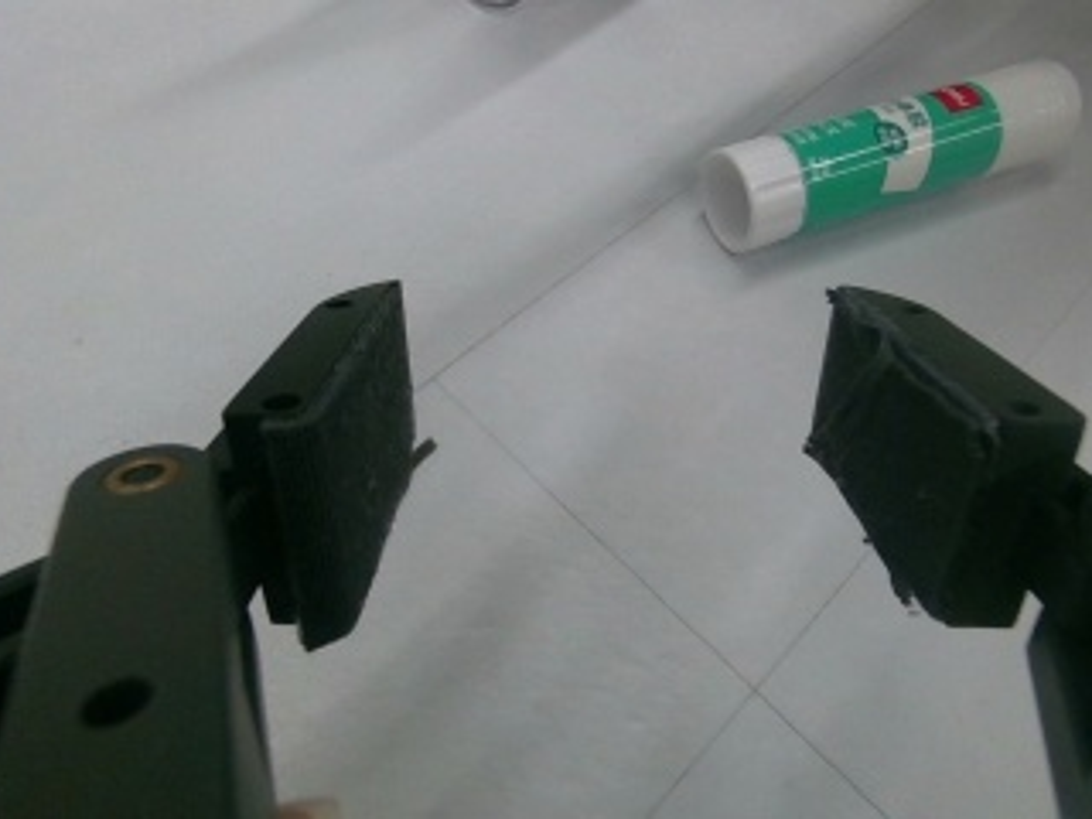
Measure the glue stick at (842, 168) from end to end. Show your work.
True size: about 9.9 cm
Edge pixels: (704, 208), (1078, 102)
Apparent size = sqrt((1078 - 704)^2 + (208 - 102)^2) = 389 px
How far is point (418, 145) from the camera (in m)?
0.20
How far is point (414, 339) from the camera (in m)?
0.17
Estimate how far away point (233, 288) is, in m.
0.18
